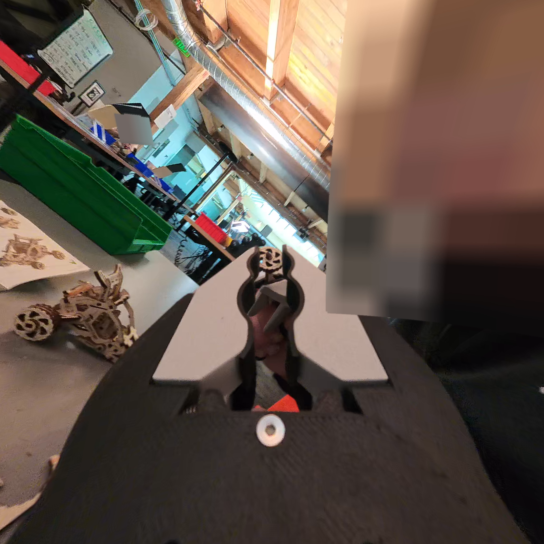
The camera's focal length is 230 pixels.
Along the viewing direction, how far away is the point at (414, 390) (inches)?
Roughly 2.4 inches

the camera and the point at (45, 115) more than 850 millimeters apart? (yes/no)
Yes

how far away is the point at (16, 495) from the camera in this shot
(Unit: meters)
Roughly 0.133 meters

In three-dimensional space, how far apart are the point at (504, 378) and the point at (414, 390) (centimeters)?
Roughly 19.3 centimeters

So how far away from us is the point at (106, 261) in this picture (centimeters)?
Roughly 44.0 centimeters

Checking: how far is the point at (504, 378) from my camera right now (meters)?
Roughly 0.178 meters

